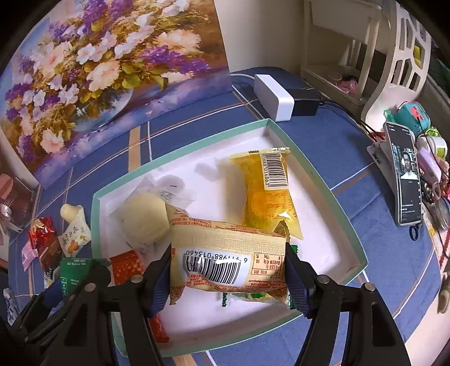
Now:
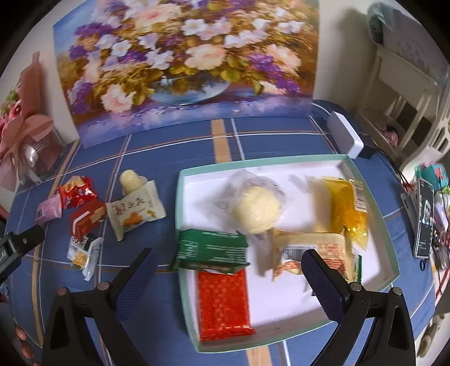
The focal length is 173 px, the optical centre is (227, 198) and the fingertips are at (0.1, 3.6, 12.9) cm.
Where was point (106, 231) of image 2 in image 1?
[62, 260]
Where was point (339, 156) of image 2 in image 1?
[258, 123]
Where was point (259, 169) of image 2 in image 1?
[160, 169]
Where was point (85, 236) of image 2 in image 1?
[50, 267]
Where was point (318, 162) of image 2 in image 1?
[231, 139]
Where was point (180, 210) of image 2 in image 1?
[95, 232]
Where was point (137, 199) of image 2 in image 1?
[73, 228]
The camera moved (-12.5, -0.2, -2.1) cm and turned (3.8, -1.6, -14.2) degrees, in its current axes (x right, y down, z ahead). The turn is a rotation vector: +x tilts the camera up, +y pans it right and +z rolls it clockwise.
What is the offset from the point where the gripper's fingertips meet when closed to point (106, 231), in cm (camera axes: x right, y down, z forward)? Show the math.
Same point in image 1: (62, 260)
Lens distortion: too large to triangulate
Estimated depth ≈ 21.7 cm
Right of the camera ≈ -18.8 cm
Down from the camera ≈ 5.2 cm
From the fingertips = (right, down, depth) − fingertips = (-18.8, 5.2, 21.7) − (0.1, 3.6, 12.9) = (-18.9, 1.6, 8.8) cm
Is that point where the fingertips would close? no
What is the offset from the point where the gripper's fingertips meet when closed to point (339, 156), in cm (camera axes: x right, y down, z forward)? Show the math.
Same point in image 1: (258, 123)
Lens distortion: too large to triangulate
Estimated depth ≈ 25.3 cm
Right of the camera ≈ 19.7 cm
Down from the camera ≈ -7.3 cm
From the fingertips = (right, down, depth) − fingertips = (19.7, -7.3, 25.3) − (0.1, 3.6, 12.9) = (19.6, -10.9, 12.4) cm
Is that point where the fingertips would close? no
